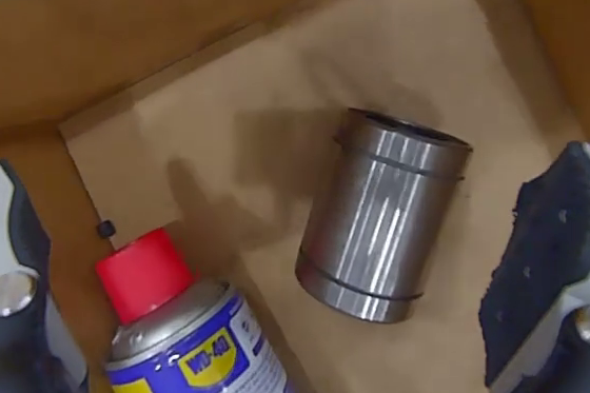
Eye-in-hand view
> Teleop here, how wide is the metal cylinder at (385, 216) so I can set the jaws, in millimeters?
Looks like 46 millimeters.
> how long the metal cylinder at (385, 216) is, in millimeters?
around 71 millimeters
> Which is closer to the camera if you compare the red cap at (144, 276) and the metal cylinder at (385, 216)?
The nearer one is the metal cylinder.
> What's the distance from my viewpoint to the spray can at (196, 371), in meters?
Estimated at 0.185 meters.
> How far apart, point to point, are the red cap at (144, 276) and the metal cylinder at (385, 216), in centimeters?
They're about 10.0 centimeters apart.
